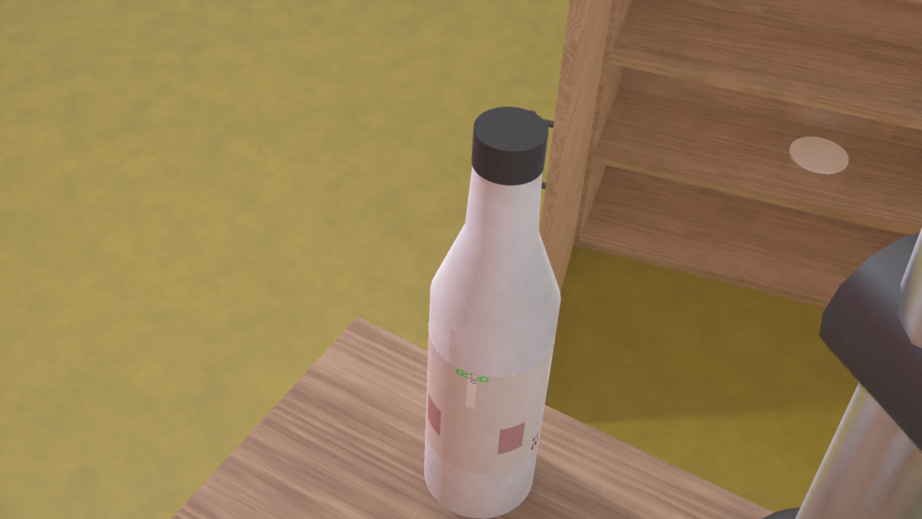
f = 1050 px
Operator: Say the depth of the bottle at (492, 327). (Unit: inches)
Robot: 18.0 inches.
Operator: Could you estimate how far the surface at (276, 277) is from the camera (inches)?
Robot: 68.2 inches.
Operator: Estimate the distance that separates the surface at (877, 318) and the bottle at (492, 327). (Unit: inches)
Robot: 6.2 inches.
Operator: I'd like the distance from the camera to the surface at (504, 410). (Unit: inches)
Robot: 19.5 inches.
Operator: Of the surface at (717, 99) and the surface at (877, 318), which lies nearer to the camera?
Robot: The surface at (877, 318).
